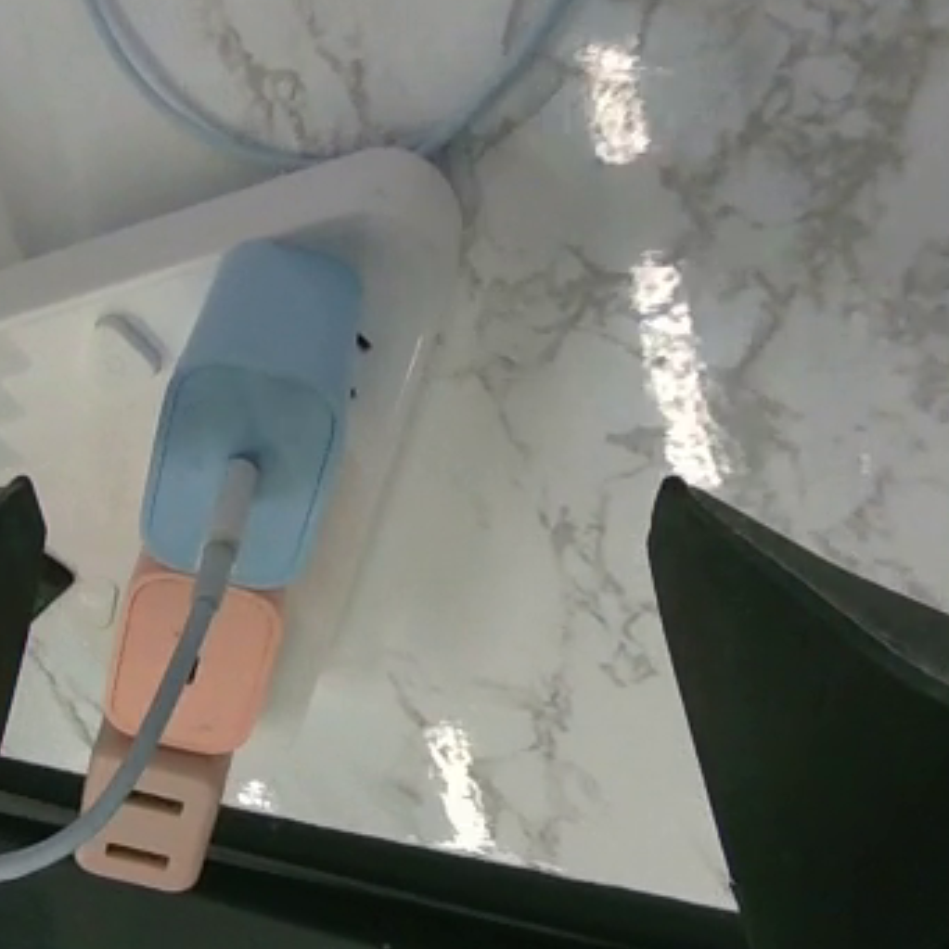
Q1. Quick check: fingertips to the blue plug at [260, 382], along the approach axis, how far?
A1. 2.1 cm

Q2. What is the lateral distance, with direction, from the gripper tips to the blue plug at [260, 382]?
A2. 1.2 cm to the left

